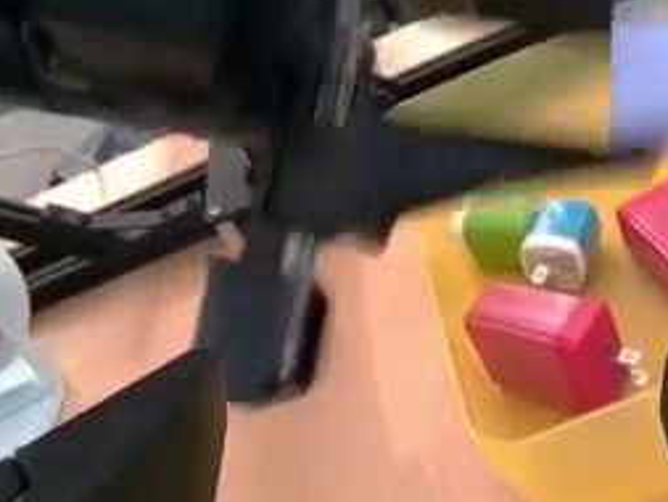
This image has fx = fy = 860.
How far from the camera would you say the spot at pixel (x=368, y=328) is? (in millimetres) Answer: 456 millimeters
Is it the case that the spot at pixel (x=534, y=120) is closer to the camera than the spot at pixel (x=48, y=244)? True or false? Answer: true
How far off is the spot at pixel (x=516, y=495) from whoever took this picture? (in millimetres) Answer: 342 millimeters
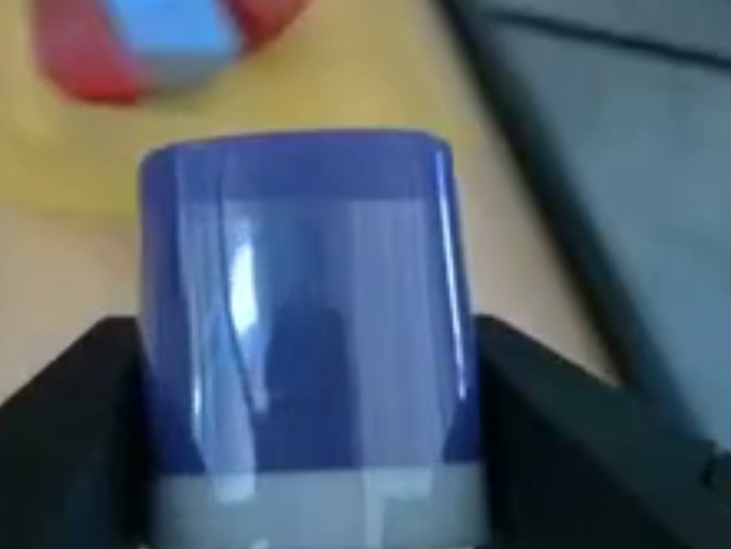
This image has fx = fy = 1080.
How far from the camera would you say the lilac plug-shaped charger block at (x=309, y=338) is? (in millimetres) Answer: 87 millimeters
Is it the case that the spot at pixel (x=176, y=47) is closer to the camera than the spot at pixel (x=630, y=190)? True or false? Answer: true
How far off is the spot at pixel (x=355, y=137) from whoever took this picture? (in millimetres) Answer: 90 millimeters
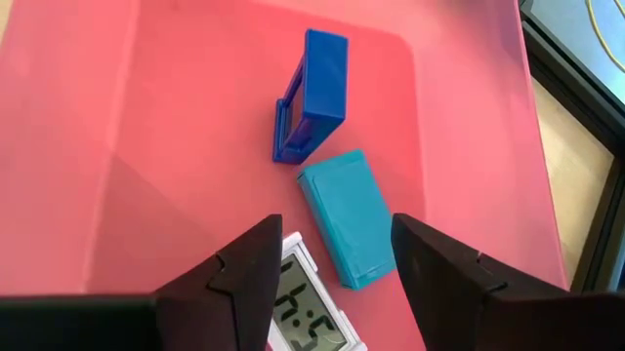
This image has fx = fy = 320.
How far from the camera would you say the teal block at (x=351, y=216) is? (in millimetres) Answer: 152 millimeters
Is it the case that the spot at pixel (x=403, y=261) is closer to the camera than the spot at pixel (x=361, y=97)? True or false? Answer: true
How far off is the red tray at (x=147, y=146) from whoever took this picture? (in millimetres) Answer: 150 millimeters
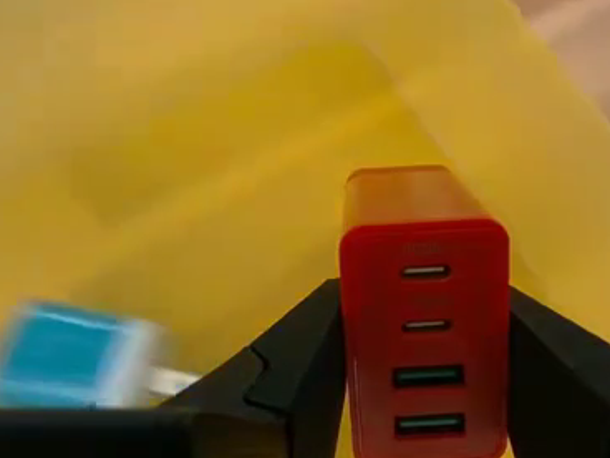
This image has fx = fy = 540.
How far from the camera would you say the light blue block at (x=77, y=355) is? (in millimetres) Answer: 143 millimeters
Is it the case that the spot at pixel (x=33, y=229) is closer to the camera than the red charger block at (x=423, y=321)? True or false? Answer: false
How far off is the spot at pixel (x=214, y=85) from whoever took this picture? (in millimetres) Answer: 203 millimeters
